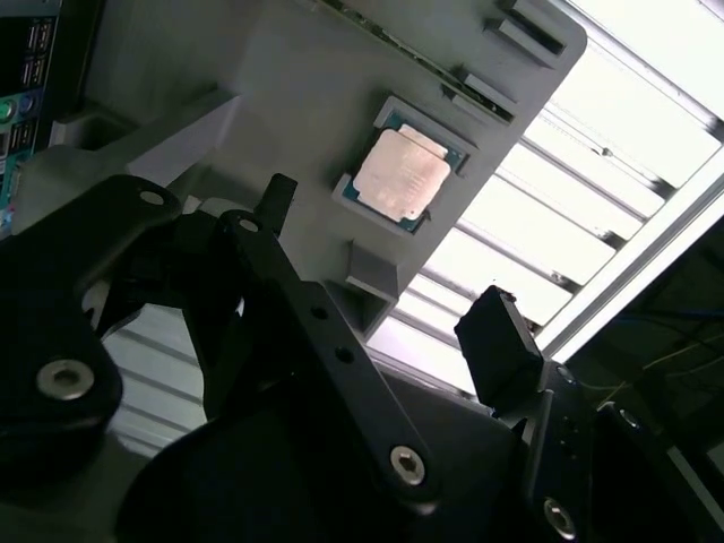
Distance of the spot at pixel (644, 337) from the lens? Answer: 128.8 centimeters
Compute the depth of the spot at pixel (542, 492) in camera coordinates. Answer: 6.9 centimeters
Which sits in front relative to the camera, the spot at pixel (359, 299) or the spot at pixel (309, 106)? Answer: the spot at pixel (309, 106)
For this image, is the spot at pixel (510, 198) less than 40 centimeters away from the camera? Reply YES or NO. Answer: YES
